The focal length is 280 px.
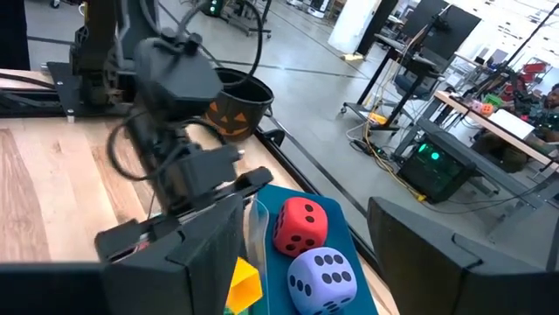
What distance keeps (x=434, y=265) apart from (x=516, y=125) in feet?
10.329

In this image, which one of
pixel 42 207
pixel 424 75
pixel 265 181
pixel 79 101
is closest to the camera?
pixel 265 181

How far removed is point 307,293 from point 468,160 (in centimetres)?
283.3

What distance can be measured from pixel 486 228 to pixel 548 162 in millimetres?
948

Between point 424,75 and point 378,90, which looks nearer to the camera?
point 424,75

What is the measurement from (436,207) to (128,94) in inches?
124.16

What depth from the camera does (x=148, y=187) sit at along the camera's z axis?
0.528 meters

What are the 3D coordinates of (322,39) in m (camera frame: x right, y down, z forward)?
(0.954, -2.650, 6.240)

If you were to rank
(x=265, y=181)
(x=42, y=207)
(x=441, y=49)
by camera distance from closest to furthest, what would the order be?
(x=265, y=181) → (x=42, y=207) → (x=441, y=49)

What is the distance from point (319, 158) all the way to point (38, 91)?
92.48 inches

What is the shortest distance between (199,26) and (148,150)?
5.151 metres

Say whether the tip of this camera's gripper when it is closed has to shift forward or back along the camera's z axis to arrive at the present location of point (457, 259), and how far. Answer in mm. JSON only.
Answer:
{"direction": "back", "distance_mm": 48}

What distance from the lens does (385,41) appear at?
10.814 ft

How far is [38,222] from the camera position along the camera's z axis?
0.402m

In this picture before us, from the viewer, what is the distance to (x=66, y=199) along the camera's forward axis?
0.446 m

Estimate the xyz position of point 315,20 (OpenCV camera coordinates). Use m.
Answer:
(0.882, -3.391, 6.872)

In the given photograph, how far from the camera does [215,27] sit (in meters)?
5.007

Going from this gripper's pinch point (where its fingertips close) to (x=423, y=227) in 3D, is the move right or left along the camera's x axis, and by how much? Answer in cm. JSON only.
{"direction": "right", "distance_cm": 2.9}

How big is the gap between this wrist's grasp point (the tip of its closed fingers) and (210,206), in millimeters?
194

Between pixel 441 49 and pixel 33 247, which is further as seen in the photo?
pixel 441 49

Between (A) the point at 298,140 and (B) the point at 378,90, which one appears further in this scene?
(B) the point at 378,90

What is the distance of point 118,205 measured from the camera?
47.4 cm

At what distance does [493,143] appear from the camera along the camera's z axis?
2.801m

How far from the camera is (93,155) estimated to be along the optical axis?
536mm

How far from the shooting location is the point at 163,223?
0.256 m

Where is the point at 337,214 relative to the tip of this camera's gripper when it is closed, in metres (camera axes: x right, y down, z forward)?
(0.109, 0.095, 0.475)

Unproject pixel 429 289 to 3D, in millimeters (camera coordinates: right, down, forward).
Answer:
(37, 32, 69)
